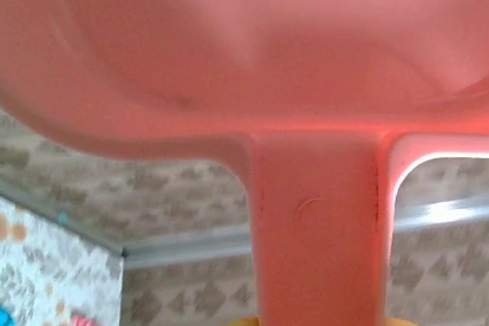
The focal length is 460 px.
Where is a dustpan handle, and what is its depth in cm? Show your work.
Location: (320, 184)
Opposite edges: (259, 296), (383, 296)
Size in pixels = 383 - 259 = 124 px
Real size ≈ 2.1 cm
Distance = focal length · real size / size in pixels = 460 · 2.1 / 124 = 7.8 cm
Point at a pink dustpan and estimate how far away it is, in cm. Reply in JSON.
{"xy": [317, 43], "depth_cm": 11.2}
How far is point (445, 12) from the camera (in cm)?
10.9
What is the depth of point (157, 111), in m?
0.108
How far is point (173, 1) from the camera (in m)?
0.111
